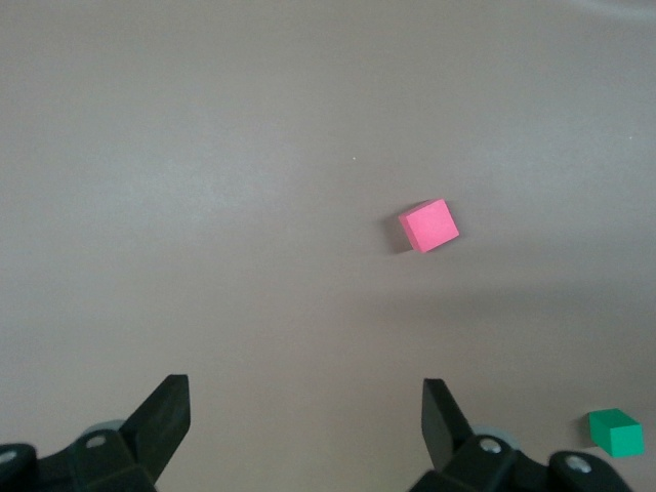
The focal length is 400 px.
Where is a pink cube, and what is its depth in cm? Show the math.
Location: (428, 224)
Endpoints: (407, 236), (450, 214)
Span in pixels = √((450 - 407)² + (236 - 214)²) = 48 px
True span ≈ 6.8 cm
Distance = focal length × true span / span in pixels = 400 × 6.8 / 48 = 56.7 cm
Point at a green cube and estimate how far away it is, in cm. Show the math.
Location: (616, 433)
Endpoints: (613, 409), (619, 456)
Span in pixels = √((619 - 613)² + (456 - 409)²) = 47 px
True span ≈ 7.1 cm
Distance = focal length × true span / span in pixels = 400 × 7.1 / 47 = 60.4 cm
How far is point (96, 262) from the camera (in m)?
0.629
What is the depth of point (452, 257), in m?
0.633
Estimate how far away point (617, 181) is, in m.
0.623
